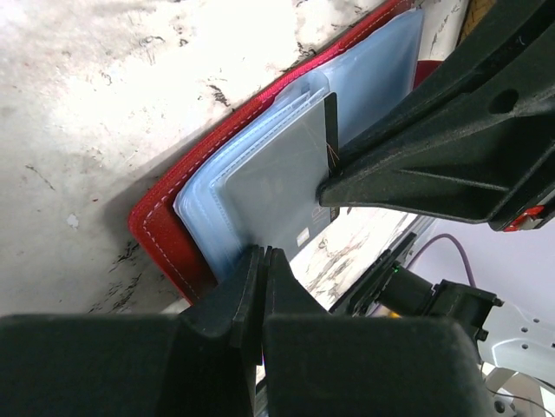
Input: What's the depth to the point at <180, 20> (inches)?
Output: About 3.2 in.
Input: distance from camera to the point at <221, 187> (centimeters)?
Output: About 11.1 cm.
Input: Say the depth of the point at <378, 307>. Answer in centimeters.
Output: About 50.8 cm.
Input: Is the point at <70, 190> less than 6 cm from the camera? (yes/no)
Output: No.
